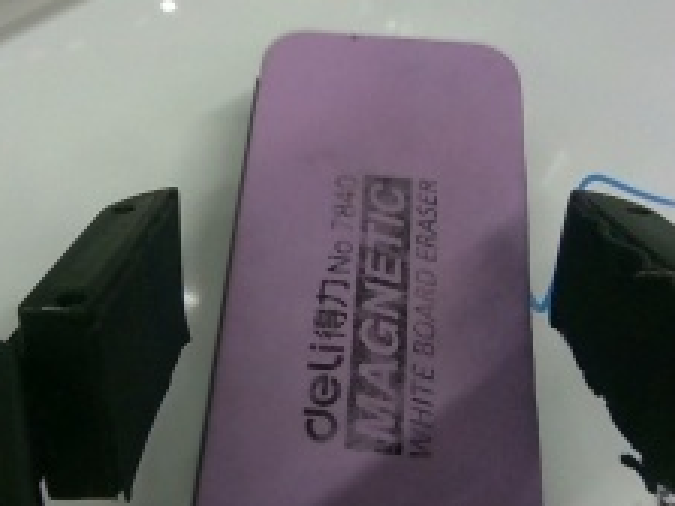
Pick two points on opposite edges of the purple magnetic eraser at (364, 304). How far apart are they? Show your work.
Actual size ≈ 4.3 cm
Edge pixels: (227, 304), (525, 304)
Apparent size = 525 − 227 = 298 px
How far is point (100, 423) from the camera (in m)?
0.068
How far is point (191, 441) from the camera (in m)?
0.124
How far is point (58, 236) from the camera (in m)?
0.143
